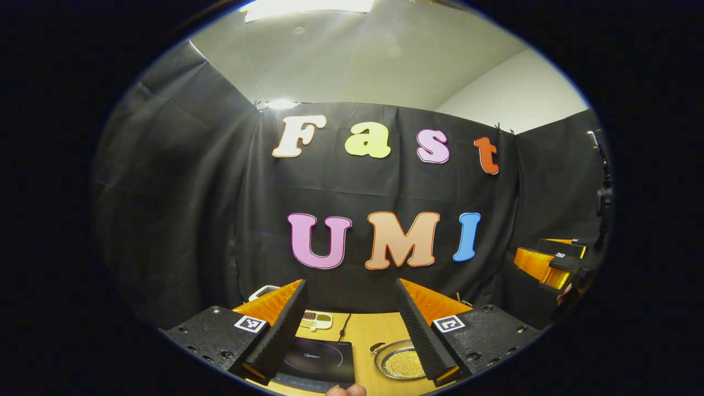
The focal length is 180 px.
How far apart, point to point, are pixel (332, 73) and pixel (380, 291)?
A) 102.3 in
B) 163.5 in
A)
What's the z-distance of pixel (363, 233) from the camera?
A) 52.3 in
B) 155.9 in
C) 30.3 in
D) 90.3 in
C)
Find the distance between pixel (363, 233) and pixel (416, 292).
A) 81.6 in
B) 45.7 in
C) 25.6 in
C)
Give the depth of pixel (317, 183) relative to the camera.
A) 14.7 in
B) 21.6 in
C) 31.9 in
C)
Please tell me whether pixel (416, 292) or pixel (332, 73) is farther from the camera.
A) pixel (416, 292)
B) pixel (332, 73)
B)
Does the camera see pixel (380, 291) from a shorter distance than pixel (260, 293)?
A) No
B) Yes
A)
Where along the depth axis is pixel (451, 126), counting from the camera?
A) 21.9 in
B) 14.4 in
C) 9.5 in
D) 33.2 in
D)
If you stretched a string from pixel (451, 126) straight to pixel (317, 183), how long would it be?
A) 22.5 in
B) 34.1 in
B)
